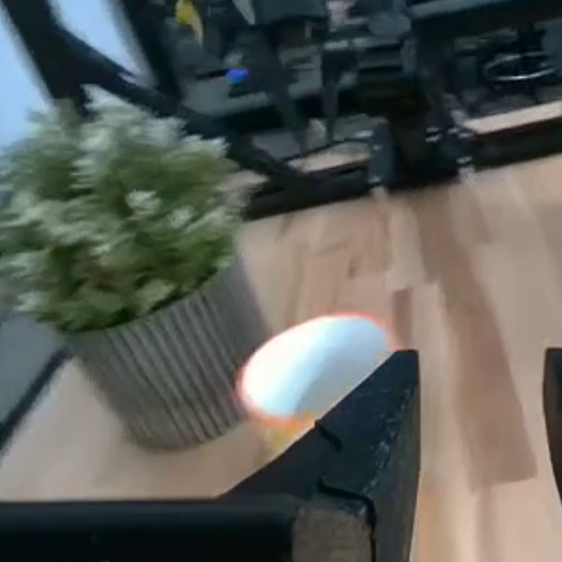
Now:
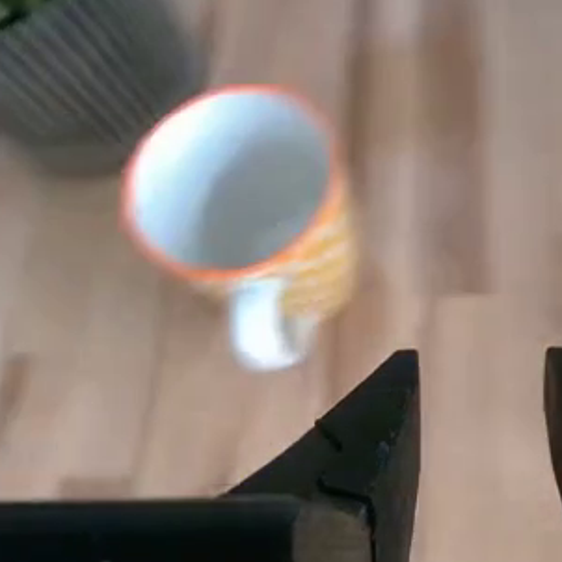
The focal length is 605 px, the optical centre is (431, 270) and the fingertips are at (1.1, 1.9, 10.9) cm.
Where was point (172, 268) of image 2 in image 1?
[278, 417]
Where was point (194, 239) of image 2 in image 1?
[293, 413]
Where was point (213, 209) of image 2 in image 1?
[305, 400]
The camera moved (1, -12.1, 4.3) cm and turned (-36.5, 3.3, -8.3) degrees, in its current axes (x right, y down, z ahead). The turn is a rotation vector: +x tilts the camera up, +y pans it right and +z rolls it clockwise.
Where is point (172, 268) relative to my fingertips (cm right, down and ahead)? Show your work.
In image 1: (278, 417)
Lens distortion: small
With the camera's turn undone = (278, 417) rotated by (36.5, -3.3, 8.3) degrees = (237, -15)
Parallax in y = -15 - 268 = -283 px
Pixels from centre = -15 - 270 = -285 px
Depth = (focal length * move down - pixels from centre * move ahead) / parallax = (605 * (-12.1) - (-285) * 4.3) / (-283) = (-7320.5 - (-1225.5)) / (-283) = -6095 / (-283) = 21.5 cm
Right of the camera = (x - centre x) * depth / focal length = (172 - 431) * 21.5 / 605 = -9.2 cm
Down from the camera = (y - centre y) * depth / focal length = (268 - 270) * 21.5 / 605 = -0.1 cm
Offset = (right, down, depth) - fingertips = (-9.2, -0.1, 21.5) - (1.1, 1.9, 10.9) = (-10.3, -2.0, 10.6) cm
Between the fingers? no
